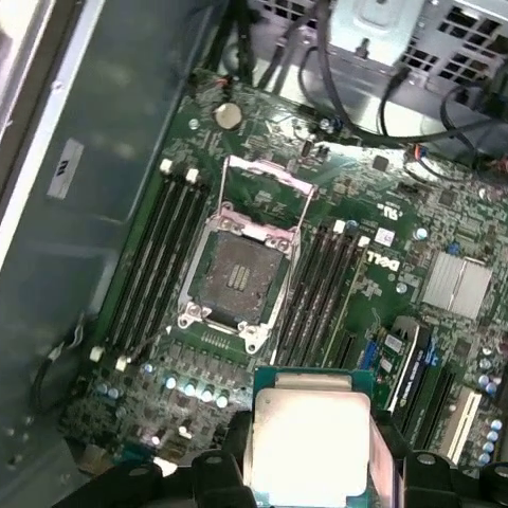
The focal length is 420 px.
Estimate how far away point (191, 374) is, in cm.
32.1
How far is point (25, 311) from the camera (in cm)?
22.3
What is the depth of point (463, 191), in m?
0.328
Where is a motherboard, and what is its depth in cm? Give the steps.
Pixel: (292, 246)
Edge pixels: (124, 252), (498, 386)
Apparent size = √((498 − 124)² + (386 − 252)²) = 397 px
True size ≈ 30.6 cm
Depth = focal length × true size / apparent size = 420 × 30.6 / 397 = 32.4 cm
